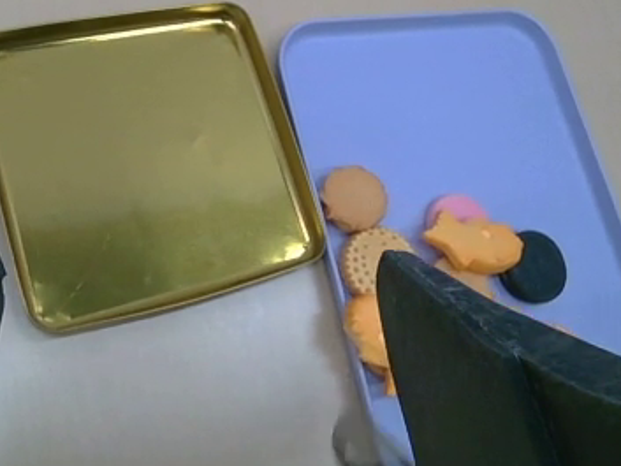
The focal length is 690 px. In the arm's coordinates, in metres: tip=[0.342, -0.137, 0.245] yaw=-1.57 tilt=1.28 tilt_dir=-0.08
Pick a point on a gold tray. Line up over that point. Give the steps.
Gold tray: at (150, 174)
Spot straight below the gripper: (95, 382)
Error right in the image: about 0.024 m
Error up in the image: about 0.116 m
Image right, in the arm's axes = (cos(yaw), sin(yaw)) = (cos(-1.57), sin(-1.57)) = (0.001, -1.000)
Image up, in the arm's axes = (-sin(yaw), cos(yaw)) = (1.000, 0.001)
Move = error right * image right + error up * image up = 0.024 * (0.001, -1.000) + 0.116 * (1.000, 0.001) = (0.116, -0.024) m
New position = tip + move = (0.342, -0.137) + (0.116, -0.024) = (0.458, -0.161) m
Distance to move = sqrt(0.116^2 + (-0.024)^2) = 0.118 m
Lined up to begin with (within 0.02 m)? 0.118 >= 0.02, so no
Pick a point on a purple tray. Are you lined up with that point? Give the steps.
Purple tray: at (447, 104)
Spot straight below the gripper: (95, 382)
Error right in the image: about 0.226 m
Error up in the image: about 0.187 m
Image right, in the arm's axes = (cos(yaw), sin(yaw)) = (cos(-1.57), sin(-1.57)) = (0.001, -1.000)
Image up, in the arm's axes = (-sin(yaw), cos(yaw)) = (1.000, 0.001)
Move = error right * image right + error up * image up = 0.226 * (0.001, -1.000) + 0.187 * (1.000, 0.001) = (0.187, -0.226) m
New position = tip + move = (0.342, -0.137) + (0.187, -0.226) = (0.529, -0.363) m
Distance to move = sqrt(0.187^2 + (-0.226)^2) = 0.293 m
Lined up (within 0.02 m)? 0.293 >= 0.02, so no
